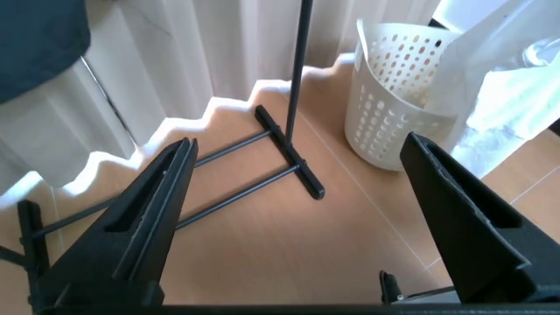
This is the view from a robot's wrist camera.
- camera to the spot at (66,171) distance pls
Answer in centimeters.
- It's about 84.7 cm away.
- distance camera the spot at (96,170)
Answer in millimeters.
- The depth is 919 mm.
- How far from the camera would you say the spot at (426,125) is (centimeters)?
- About 72.0 cm.
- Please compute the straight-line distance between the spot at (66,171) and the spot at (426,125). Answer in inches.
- It comes to 39.8 in.
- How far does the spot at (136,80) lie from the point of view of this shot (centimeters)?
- The spot at (136,80) sits about 80.3 cm away.
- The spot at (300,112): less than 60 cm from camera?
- No
